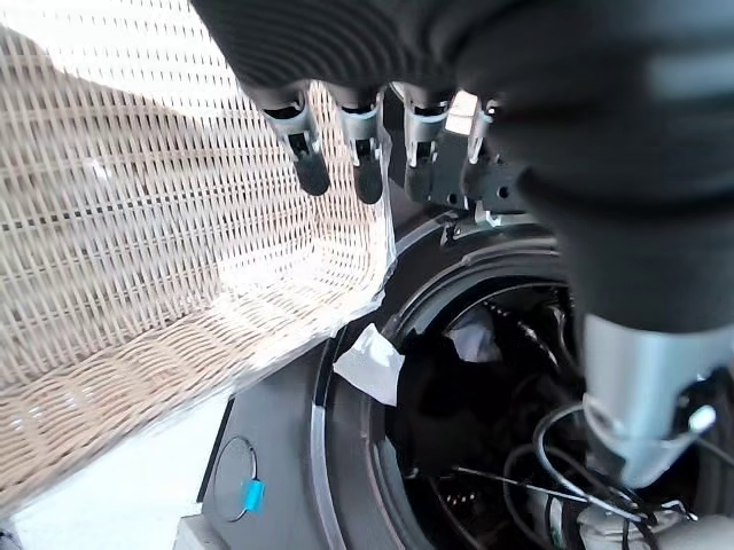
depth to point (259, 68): 8 cm
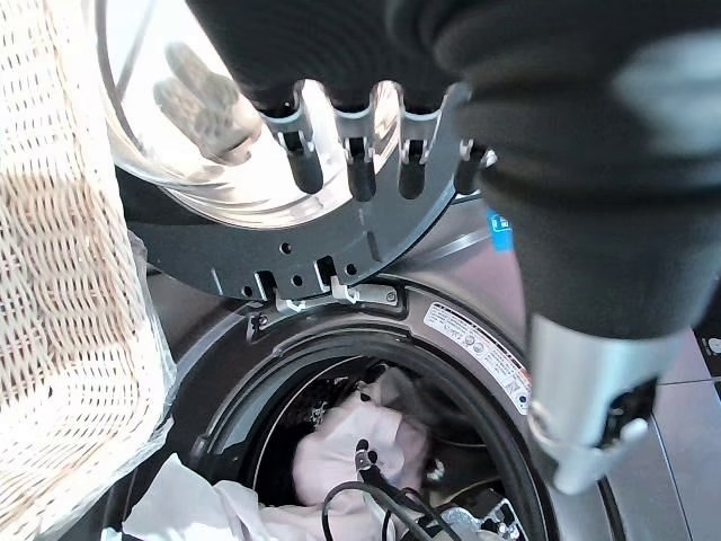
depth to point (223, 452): 40 cm
